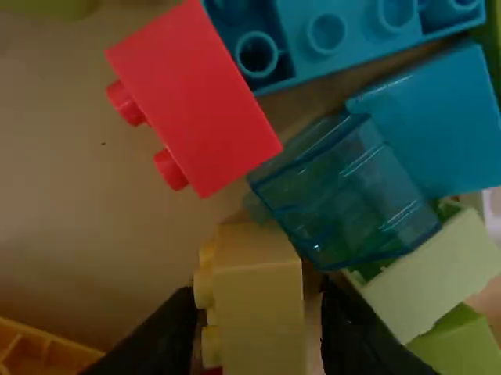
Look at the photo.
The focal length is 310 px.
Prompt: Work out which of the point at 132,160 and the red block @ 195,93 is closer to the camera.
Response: red block @ 195,93

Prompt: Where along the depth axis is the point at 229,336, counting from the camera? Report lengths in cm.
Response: 6.4

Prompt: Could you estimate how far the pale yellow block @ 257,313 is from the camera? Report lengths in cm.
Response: 6.4

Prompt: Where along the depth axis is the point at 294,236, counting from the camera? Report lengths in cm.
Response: 7.4

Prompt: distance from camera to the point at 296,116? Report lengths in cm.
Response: 9.0

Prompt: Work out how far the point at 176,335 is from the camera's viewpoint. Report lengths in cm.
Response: 7.3

